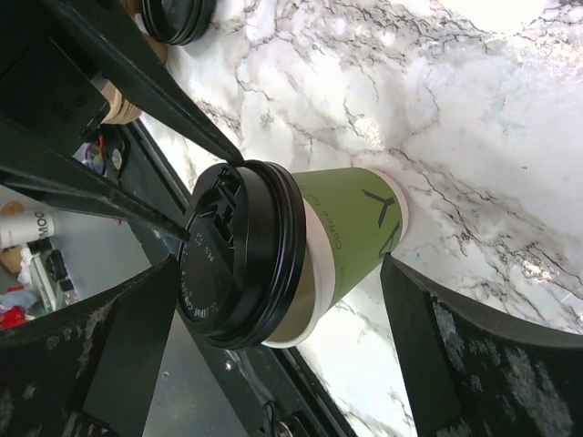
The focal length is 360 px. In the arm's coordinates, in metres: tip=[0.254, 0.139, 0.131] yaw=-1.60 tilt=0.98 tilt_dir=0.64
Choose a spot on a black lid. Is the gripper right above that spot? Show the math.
Black lid: at (241, 257)
Spot straight below the gripper: (279, 267)
Gap right in the picture: about -0.002 m
Gap up in the picture: about 0.007 m
Picture right, in the arm's axes = (cos(yaw), sin(yaw)) = (cos(-1.60), sin(-1.60)) = (-0.029, -1.000)
Picture up, in the arm's axes = (-sin(yaw), cos(yaw)) = (1.000, -0.029)
Move = gap right * picture right + gap up * picture up = -0.002 * (-0.029, -1.000) + 0.007 * (1.000, -0.029) = (0.007, 0.002) m
Goal = tip + move = (0.254, 0.139) + (0.007, 0.002) = (0.261, 0.141) m
Length of the move = sqrt(0.007^2 + 0.002^2) = 0.007 m
Lined up (within 0.02 m)? 0.007 < 0.02, so yes
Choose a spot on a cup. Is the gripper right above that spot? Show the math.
Cup: at (282, 243)
Spot straight below the gripper: (279, 267)
Gap right in the picture: about 0.008 m
Gap up in the picture: about 0.012 m
Picture right, in the arm's axes = (cos(yaw), sin(yaw)) = (cos(-1.60), sin(-1.60)) = (-0.029, -1.000)
Picture up, in the arm's axes = (-sin(yaw), cos(yaw)) = (1.000, -0.029)
Move = gap right * picture right + gap up * picture up = 0.008 * (-0.029, -1.000) + 0.012 * (1.000, -0.029) = (0.012, -0.008) m
Goal = tip + move = (0.254, 0.139) + (0.012, -0.008) = (0.266, 0.131) m
Length of the move = sqrt(0.012^2 + (-0.008)^2) = 0.014 m
Lined up (within 0.02 m)? 0.014 < 0.02, so yes
